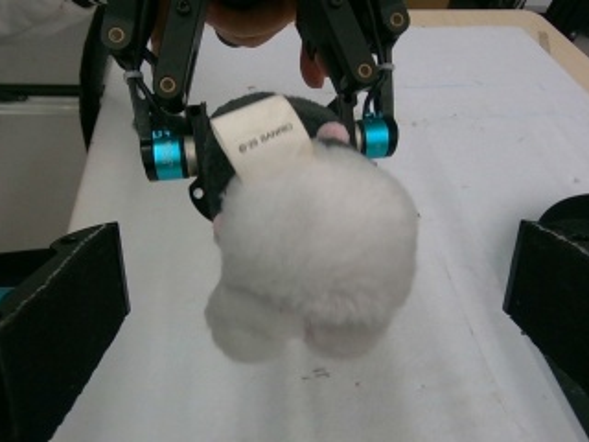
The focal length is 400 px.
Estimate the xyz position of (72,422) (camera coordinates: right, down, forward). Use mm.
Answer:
(-116, 105, 202)

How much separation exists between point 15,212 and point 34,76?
27.65 inches

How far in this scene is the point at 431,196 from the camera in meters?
0.327

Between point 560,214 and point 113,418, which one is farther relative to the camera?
point 560,214

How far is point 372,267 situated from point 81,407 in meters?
0.200

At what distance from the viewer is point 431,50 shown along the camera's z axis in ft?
1.569

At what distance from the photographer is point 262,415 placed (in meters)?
0.214

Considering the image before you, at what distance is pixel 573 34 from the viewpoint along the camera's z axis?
116.8cm

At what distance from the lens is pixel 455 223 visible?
1.020 feet

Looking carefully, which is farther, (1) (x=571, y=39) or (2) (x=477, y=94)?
(1) (x=571, y=39)

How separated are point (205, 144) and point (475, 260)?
23.3cm

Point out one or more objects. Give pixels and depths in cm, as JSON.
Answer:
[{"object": "plush toy", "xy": [315, 256], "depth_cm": 8.1}]

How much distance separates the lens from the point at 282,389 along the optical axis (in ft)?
0.733

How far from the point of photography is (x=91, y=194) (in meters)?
0.300

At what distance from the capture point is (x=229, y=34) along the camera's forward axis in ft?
0.570

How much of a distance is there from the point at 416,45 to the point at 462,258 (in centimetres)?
30.7

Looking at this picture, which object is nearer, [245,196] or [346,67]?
[245,196]

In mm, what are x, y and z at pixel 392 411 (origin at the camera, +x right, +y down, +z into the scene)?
(54, 104, 222)
